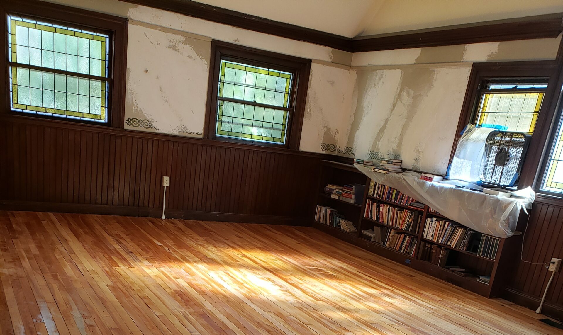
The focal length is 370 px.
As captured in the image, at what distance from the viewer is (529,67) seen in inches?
149

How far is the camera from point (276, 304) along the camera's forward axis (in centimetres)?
301

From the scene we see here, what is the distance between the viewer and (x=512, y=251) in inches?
149

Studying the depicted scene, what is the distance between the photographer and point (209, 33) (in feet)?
16.3

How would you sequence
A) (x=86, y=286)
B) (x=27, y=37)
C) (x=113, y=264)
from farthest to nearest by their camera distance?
(x=27, y=37) > (x=113, y=264) > (x=86, y=286)

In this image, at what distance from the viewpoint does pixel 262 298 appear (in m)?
3.08

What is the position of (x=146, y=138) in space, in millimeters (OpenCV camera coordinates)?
(-1802, -384, 4891)

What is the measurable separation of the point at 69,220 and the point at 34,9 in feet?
8.19

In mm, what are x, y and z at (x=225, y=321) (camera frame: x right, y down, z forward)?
(-403, 1099, 2611)

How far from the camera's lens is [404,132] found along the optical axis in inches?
195

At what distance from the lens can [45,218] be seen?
439 cm

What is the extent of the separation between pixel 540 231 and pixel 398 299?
5.36 ft

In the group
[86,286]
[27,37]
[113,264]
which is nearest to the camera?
[86,286]

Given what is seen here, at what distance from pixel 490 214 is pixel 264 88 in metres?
3.39

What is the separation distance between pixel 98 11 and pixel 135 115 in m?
1.30

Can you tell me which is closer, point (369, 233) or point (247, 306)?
point (247, 306)

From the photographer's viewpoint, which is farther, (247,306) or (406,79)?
(406,79)

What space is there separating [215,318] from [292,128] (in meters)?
3.54

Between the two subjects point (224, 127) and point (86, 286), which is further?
point (224, 127)

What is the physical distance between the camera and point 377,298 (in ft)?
11.1

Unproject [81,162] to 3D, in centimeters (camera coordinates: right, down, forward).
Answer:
(-255, -7, 468)

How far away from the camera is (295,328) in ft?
8.70

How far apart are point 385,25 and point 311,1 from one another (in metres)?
1.13
